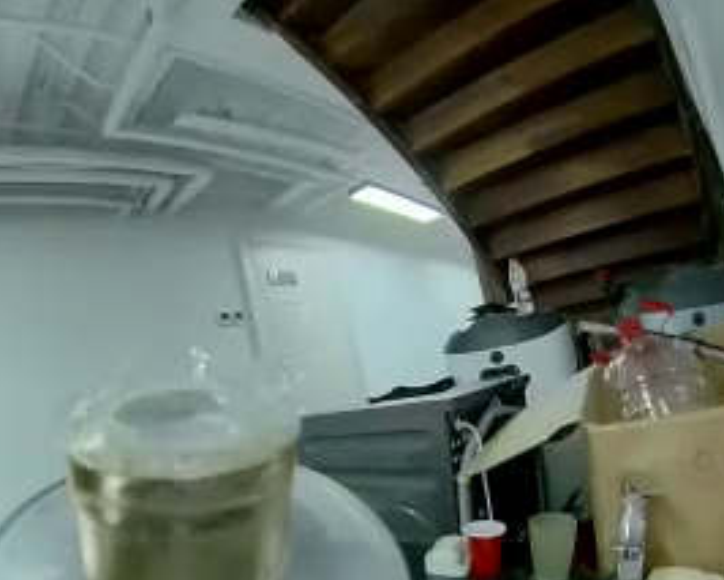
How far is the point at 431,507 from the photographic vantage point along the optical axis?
0.940m

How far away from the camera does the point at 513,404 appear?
1.284 meters

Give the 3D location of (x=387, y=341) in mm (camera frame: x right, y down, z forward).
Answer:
(253, 482, 4104)

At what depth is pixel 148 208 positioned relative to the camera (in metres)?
2.445

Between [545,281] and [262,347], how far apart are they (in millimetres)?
1903

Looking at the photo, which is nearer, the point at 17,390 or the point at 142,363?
the point at 17,390

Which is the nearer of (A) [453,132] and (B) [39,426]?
(B) [39,426]

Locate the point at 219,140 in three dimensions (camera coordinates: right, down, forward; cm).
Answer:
(-73.3, -86.9, 228.0)

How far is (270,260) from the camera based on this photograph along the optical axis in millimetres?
3225

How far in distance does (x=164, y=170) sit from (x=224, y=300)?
97.0cm

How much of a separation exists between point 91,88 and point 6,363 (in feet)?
4.877

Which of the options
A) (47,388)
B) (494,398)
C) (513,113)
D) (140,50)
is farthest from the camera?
(513,113)

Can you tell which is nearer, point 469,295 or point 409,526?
point 409,526

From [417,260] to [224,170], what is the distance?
2744mm

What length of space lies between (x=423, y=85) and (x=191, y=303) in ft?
5.766

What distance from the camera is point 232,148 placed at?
7.670ft

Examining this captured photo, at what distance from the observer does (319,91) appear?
2.256 m

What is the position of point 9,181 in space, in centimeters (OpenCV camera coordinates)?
(-159.8, -67.0, 157.2)

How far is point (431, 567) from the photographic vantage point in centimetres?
68.4

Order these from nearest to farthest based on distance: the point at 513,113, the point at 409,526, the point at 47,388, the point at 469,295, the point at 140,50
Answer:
the point at 409,526 → the point at 140,50 → the point at 47,388 → the point at 513,113 → the point at 469,295

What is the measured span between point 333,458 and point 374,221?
3.691 m

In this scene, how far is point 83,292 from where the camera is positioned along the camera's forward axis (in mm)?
1965

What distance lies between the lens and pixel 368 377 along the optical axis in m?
3.725
